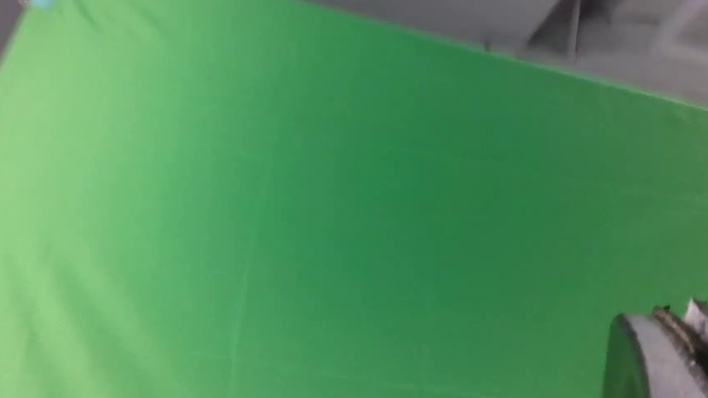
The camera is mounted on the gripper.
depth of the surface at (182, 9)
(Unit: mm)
744

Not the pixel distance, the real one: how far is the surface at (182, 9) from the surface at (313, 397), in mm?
394

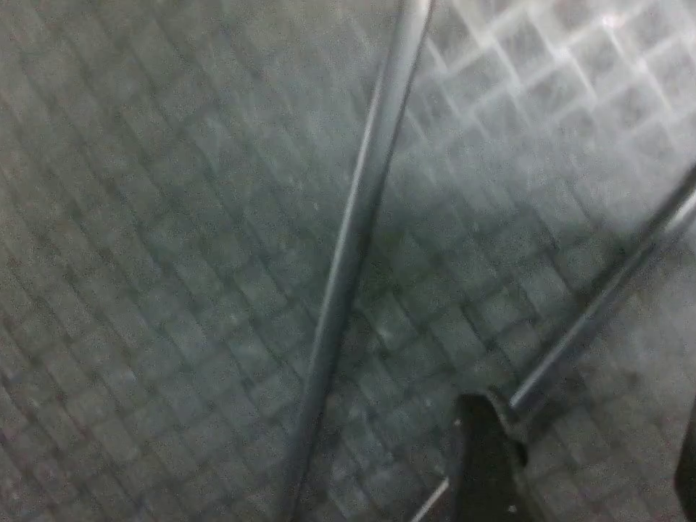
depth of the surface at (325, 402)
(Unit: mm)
154

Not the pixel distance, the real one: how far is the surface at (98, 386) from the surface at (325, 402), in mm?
56

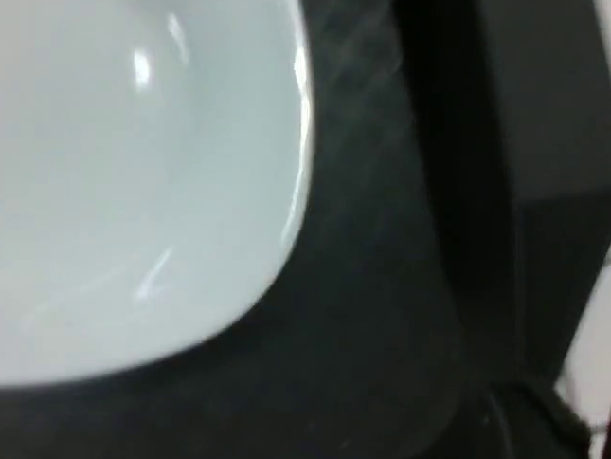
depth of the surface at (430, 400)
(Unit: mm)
207

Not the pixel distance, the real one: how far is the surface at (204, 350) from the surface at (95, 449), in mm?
35

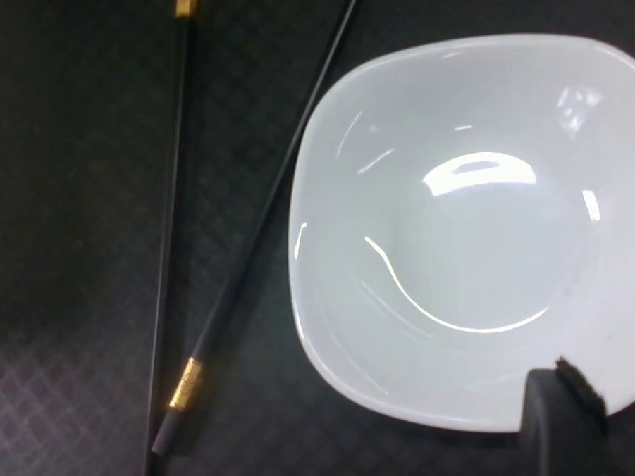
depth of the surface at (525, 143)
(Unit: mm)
223

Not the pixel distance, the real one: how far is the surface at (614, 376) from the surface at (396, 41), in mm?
151

